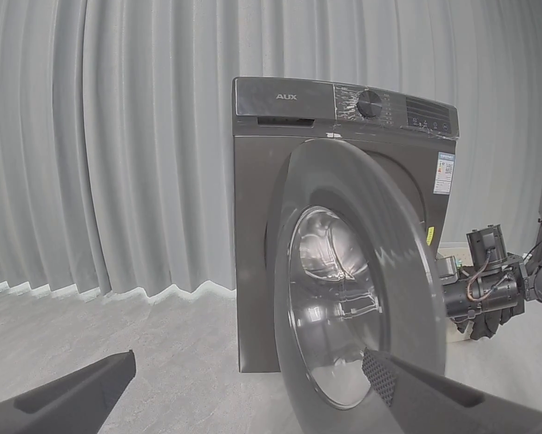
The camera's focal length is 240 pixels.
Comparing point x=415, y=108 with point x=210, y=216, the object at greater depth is point x=210, y=216.
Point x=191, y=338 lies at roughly 847 mm from the camera.
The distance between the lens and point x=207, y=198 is 1052 mm.
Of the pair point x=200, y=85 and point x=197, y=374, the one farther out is point x=200, y=85.
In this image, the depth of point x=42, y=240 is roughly 915 mm.
